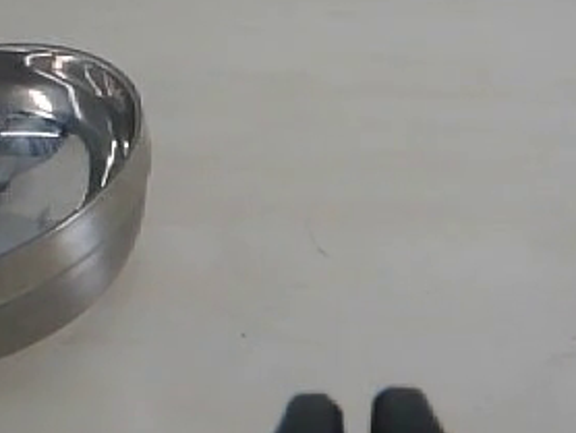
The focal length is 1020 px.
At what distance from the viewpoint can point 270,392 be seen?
0.341 m

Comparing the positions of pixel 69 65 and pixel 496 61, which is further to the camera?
pixel 496 61

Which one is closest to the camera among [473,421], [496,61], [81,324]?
[473,421]

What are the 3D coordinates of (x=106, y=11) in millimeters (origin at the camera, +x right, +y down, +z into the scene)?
(-99, -112, 564)

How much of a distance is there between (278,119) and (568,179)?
0.441 feet

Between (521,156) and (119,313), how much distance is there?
0.573ft

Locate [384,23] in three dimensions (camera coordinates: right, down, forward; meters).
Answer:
(0.049, -0.099, 0.519)

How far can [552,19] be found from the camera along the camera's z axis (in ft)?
1.644

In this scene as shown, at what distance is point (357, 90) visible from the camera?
47.3 centimetres

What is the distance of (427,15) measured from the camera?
0.519m

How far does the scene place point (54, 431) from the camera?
1.119 ft

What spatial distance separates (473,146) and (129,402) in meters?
0.181

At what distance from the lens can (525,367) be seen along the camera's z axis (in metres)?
0.334

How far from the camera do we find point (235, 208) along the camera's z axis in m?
0.418

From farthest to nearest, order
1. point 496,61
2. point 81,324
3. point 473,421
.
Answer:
1. point 496,61
2. point 81,324
3. point 473,421

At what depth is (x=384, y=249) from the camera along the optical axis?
0.387 meters

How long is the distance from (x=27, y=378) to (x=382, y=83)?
211mm

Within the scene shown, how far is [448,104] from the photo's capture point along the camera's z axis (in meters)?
0.456

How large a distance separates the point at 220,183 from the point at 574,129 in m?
0.153

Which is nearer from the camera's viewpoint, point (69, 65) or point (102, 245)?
point (102, 245)

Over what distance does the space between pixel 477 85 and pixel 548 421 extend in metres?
0.193

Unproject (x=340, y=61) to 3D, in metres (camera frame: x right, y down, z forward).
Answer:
(0.026, -0.076, 0.496)
